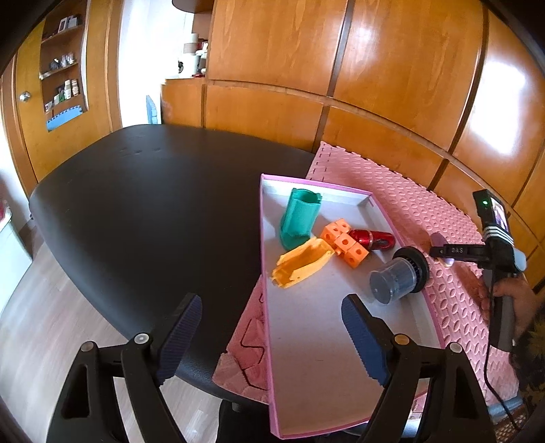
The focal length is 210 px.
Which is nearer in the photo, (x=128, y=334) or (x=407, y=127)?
(x=128, y=334)

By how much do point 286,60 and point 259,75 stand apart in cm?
8.8

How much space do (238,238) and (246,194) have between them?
10.4 centimetres

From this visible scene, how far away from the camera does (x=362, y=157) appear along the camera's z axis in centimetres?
52.3

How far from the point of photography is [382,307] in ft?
0.664

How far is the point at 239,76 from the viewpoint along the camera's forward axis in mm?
467

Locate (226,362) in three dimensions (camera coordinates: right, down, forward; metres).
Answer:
(-0.037, 0.101, 0.147)

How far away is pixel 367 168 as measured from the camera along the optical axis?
0.467 meters

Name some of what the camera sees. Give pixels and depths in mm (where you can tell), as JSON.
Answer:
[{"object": "teal holder", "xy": [300, 218], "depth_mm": 223}, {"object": "black table", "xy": [153, 204], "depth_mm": 308}, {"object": "egg", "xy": [439, 240], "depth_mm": 286}, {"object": "pink-rimmed tray", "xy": [269, 307]}, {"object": "black-capped jar", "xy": [399, 276], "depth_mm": 182}]

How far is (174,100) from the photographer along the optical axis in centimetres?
58.1

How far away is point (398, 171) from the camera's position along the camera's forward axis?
19.94 inches

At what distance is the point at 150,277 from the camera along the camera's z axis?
0.718 ft

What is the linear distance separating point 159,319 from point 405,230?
15.56 inches

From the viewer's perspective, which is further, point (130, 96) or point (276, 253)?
point (130, 96)

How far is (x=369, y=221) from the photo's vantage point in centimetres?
30.4

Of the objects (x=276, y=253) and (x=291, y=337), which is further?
(x=276, y=253)

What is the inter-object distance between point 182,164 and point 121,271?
0.276 m

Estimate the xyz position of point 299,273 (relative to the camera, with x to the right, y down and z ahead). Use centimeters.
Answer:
(2.8, 3.5, 20.3)
